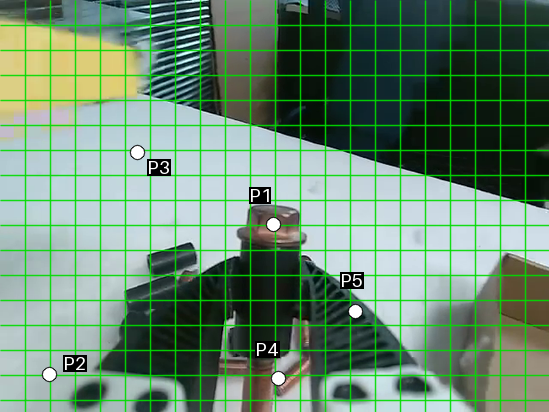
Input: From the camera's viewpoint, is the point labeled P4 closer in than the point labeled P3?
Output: Yes.
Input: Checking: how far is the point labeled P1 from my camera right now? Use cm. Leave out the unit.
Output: 12.0
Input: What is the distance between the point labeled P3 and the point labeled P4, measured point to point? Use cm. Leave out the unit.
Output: 31.3
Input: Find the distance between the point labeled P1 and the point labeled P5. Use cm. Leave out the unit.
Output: 3.5
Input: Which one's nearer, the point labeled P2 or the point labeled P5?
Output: point labeled P5
